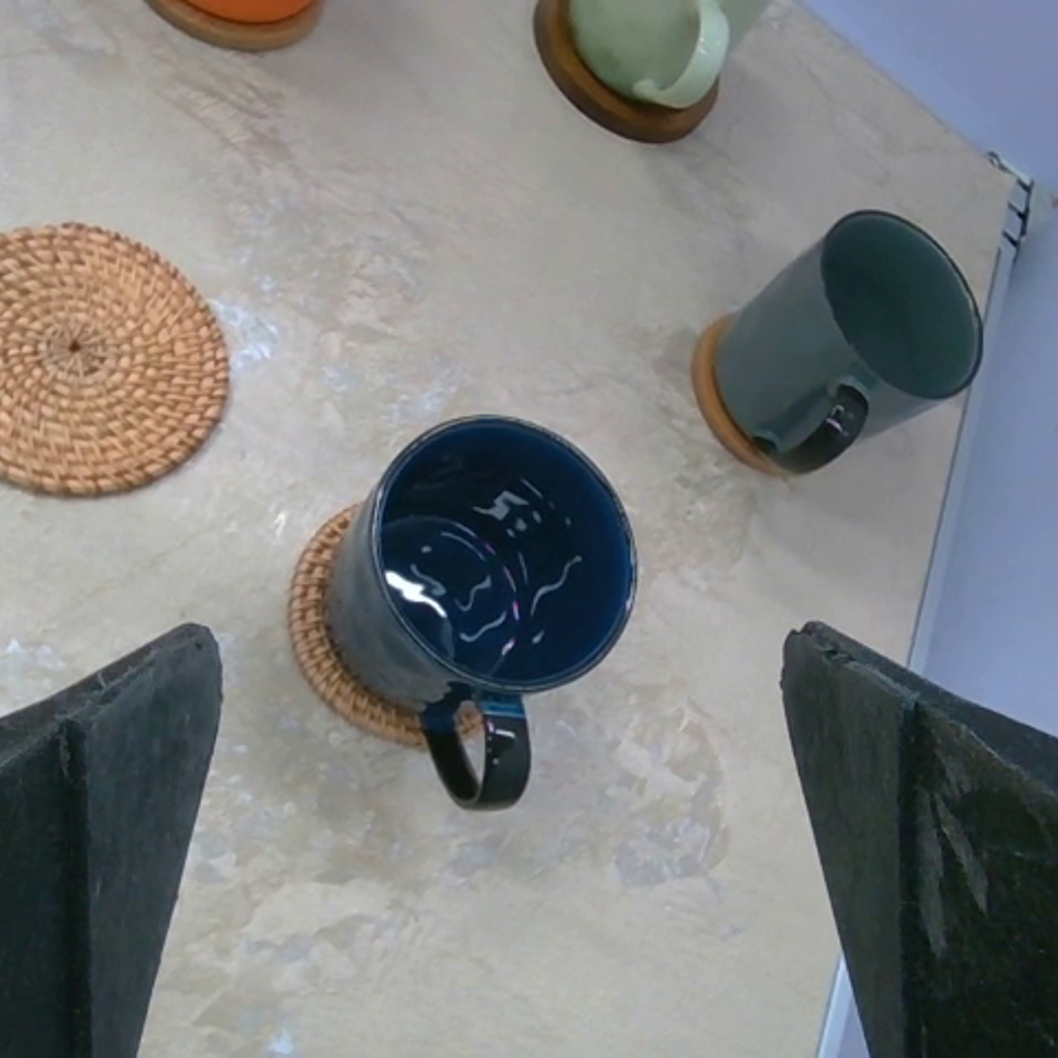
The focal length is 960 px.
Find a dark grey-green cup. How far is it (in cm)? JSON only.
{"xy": [873, 298], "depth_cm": 43.8}
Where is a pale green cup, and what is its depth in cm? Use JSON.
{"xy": [666, 45], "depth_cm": 45.2}
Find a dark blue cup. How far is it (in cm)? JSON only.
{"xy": [483, 574], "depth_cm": 37.4}
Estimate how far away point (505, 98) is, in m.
0.47
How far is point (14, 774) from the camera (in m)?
0.09
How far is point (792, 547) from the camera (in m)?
0.47
